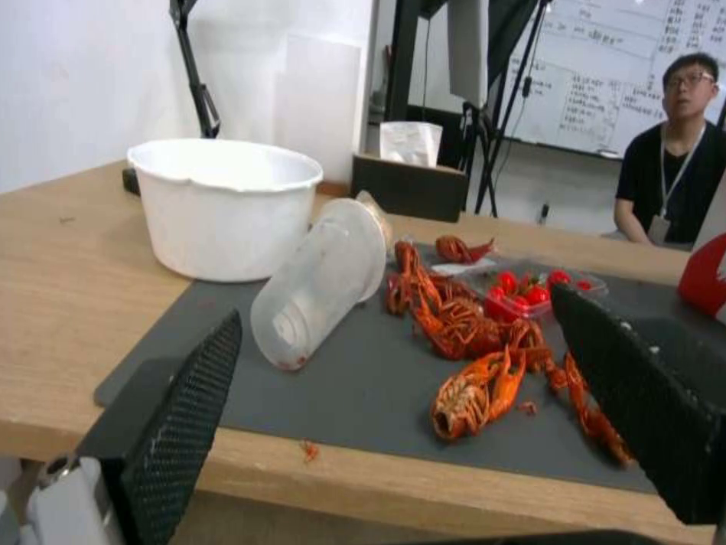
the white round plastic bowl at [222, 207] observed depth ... 37.7cm
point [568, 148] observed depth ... 256.7cm
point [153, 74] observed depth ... 78.3cm
